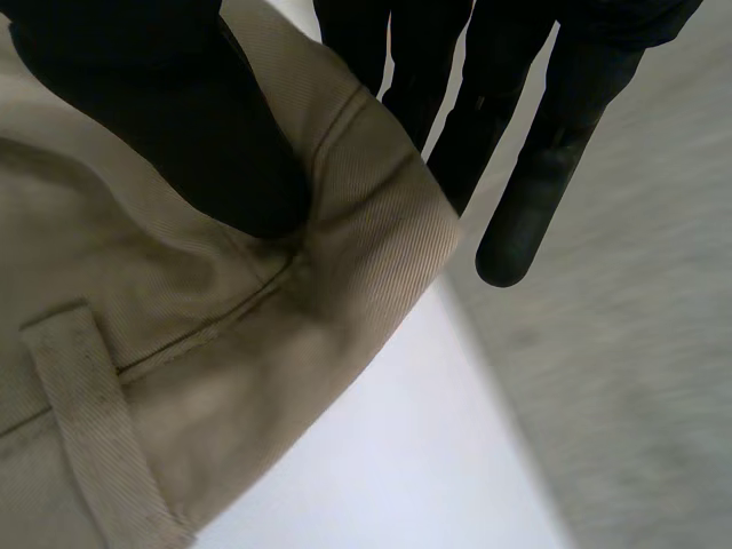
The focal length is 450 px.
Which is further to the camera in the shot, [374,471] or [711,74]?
[711,74]

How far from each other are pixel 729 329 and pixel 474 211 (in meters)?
0.323

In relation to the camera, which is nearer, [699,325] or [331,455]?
[331,455]

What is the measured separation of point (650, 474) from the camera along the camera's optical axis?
1.721 ft

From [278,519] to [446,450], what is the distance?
0.767 feet

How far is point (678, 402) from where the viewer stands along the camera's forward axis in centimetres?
50.9

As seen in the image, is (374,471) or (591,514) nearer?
(374,471)

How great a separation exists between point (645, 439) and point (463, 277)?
0.295 m

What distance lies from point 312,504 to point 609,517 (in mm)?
447

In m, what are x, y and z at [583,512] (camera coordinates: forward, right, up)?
(0.564, 0.280, -0.306)

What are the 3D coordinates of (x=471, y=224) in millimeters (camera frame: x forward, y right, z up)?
(644, 157, 66)

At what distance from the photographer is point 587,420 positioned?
0.561 m

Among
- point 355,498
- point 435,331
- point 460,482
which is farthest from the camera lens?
point 435,331

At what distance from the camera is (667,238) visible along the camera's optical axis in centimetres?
51.3

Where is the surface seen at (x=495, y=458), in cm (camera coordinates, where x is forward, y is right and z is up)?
(52.9, 15.8, -22.1)

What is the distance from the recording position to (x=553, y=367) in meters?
0.584

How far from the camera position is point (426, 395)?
1.565 ft

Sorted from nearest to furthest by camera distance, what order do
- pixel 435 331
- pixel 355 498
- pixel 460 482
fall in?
pixel 355 498
pixel 460 482
pixel 435 331

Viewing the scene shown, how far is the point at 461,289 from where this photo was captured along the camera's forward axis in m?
0.652

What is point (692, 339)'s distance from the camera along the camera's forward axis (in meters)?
0.501

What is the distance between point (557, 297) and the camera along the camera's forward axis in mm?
580

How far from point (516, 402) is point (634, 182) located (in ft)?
1.033

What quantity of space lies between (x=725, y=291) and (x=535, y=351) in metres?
0.216
